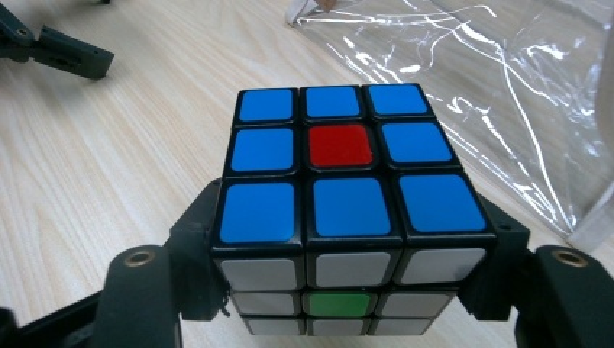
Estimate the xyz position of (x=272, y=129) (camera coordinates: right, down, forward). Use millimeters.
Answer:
(-9, -12, 85)

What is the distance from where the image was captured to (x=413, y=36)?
24.7 centimetres

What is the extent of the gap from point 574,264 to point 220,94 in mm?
208

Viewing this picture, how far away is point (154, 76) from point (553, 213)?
274 millimetres

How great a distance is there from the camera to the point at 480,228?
0.063 meters

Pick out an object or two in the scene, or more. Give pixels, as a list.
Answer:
- clear bag (507, 80)

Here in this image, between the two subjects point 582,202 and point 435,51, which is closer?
point 582,202

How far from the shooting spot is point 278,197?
0.229 feet

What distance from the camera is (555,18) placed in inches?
10.07

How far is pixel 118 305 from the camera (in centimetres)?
5.2

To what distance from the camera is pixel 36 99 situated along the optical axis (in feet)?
0.718

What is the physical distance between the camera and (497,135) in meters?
0.200

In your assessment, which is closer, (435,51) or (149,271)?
(149,271)

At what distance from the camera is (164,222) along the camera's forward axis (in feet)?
0.572

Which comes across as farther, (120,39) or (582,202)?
(120,39)

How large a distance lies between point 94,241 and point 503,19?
33.3cm

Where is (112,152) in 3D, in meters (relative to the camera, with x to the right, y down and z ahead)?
(-0.122, -0.014, 0.197)

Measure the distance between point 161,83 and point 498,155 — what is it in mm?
233
